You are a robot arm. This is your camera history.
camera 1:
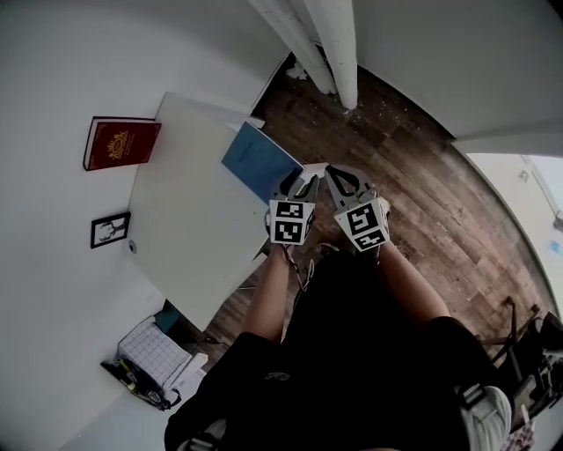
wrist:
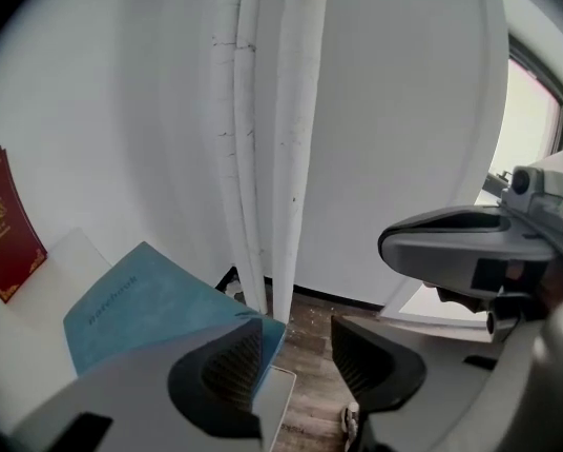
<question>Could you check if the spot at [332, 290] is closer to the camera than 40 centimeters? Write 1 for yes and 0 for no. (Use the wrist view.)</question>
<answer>0</answer>
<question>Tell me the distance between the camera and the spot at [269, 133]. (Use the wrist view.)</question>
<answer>It's 34.4 centimeters away.</answer>
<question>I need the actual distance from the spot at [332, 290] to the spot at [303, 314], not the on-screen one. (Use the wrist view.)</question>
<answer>Straight line: 21.1 centimeters.</answer>
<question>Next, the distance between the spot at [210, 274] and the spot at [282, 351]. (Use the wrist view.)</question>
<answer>Around 54.4 centimeters, point to point.</answer>
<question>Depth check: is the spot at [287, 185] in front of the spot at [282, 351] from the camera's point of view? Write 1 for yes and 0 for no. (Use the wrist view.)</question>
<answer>1</answer>
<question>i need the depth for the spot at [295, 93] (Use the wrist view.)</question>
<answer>The depth is 26.0 centimeters.</answer>
